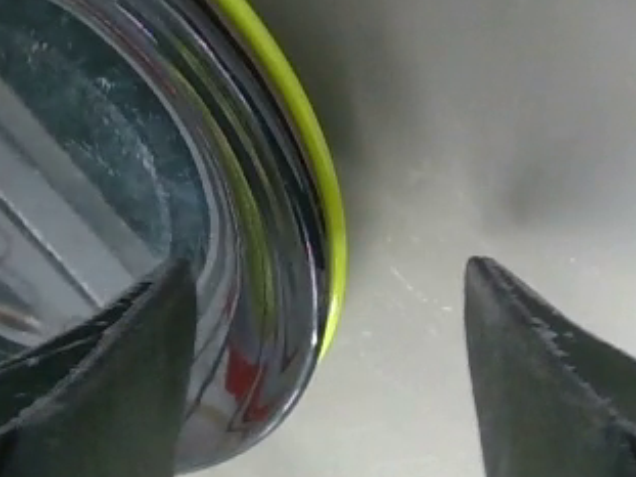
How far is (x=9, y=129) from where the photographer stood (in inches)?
6.22

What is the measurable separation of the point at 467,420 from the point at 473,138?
3.04 inches

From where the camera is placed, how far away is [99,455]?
8.9 centimetres

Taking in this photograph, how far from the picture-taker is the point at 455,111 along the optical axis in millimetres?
143

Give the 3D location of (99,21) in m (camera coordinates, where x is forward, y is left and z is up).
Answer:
(0.127, 0.035, 0.035)

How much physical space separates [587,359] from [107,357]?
0.058 metres

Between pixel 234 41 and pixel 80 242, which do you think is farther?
pixel 80 242

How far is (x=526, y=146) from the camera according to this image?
14.3 cm

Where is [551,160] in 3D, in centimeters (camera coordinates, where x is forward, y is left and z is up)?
(14.3, -4.2, 1.4)

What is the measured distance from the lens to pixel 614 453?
0.224 feet

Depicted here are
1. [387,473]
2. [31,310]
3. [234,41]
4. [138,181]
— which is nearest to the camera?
[234,41]

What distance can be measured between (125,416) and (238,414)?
7.4cm

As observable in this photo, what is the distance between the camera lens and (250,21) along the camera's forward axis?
12.4 centimetres

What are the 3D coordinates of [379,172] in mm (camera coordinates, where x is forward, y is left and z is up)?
(157, -12, 13)

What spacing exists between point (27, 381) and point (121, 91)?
2.49 inches

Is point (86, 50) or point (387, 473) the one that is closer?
point (86, 50)

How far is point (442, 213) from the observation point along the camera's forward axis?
0.519ft

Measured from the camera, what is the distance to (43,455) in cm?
7.3

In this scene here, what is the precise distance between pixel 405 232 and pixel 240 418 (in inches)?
2.05

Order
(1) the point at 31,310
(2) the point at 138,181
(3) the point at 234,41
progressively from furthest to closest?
(1) the point at 31,310, (2) the point at 138,181, (3) the point at 234,41

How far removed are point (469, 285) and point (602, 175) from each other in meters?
0.031

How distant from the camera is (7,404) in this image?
8.4 centimetres
